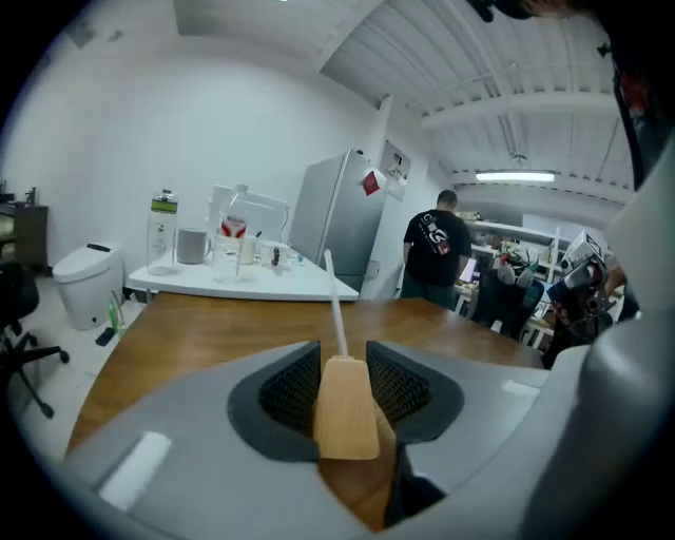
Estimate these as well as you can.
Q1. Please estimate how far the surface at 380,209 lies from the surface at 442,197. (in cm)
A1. 71.8 centimetres

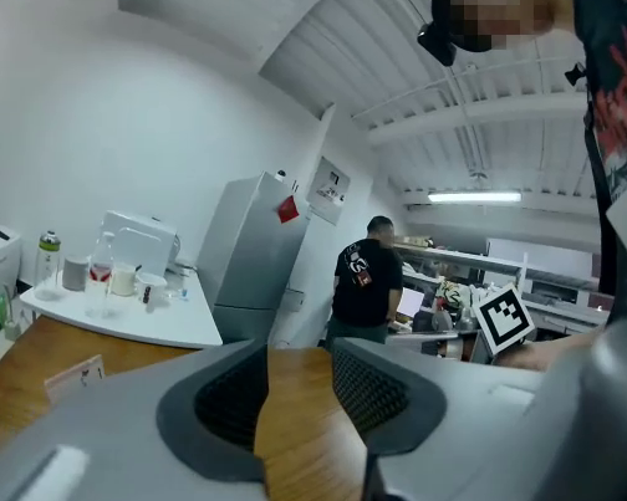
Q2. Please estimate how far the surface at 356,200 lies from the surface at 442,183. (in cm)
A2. 165.2 centimetres

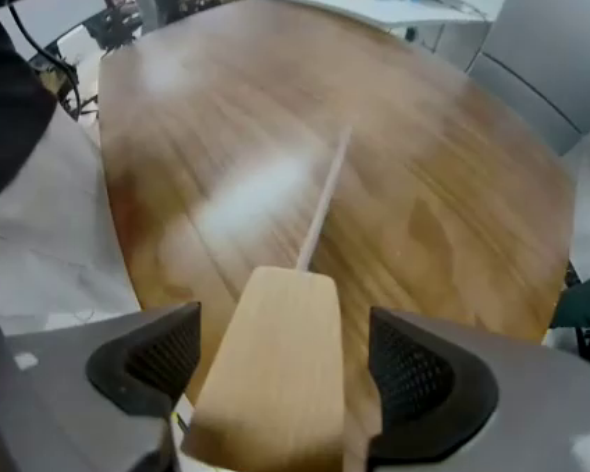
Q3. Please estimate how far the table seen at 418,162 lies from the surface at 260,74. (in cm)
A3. 25.8 centimetres

